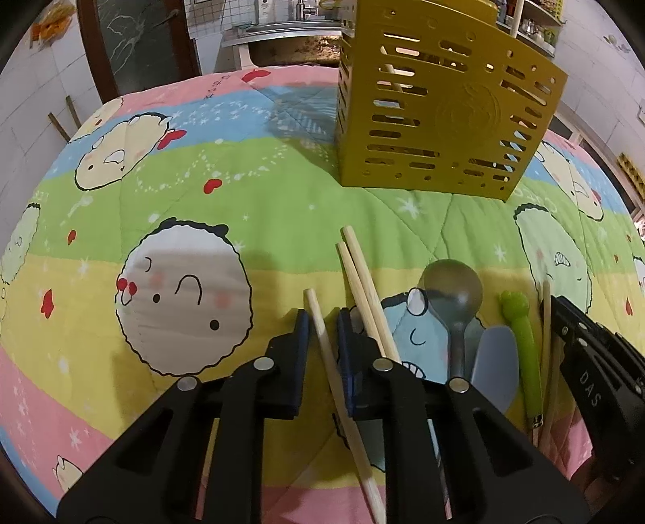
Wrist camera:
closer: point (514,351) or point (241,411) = point (241,411)
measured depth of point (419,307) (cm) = 12
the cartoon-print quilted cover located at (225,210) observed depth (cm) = 15
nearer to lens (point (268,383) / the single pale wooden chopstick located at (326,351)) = point (268,383)
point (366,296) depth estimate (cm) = 12
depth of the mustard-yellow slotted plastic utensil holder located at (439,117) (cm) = 12
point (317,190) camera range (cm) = 16
